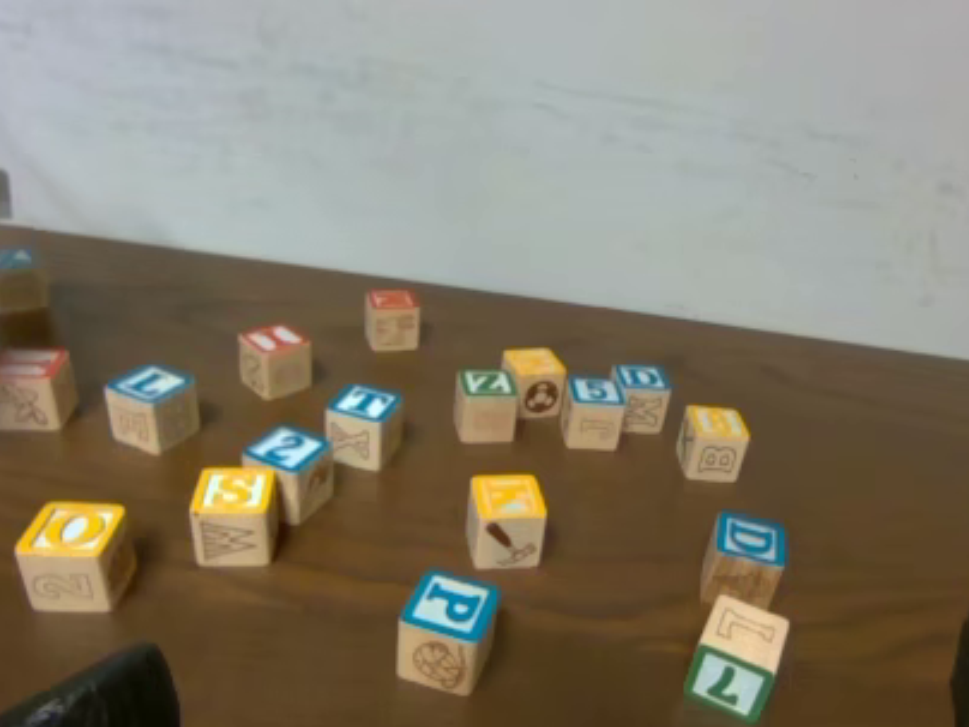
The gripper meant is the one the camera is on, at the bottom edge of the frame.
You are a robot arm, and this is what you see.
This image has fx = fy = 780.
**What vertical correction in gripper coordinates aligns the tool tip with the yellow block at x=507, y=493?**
Down by 9.7 cm.

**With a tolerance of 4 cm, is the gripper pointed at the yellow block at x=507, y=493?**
No.

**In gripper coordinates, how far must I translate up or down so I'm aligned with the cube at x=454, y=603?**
Down by 10.6 cm.

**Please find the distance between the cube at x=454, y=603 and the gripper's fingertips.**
19.8 cm.

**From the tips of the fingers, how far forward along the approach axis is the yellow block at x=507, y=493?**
22.9 cm.

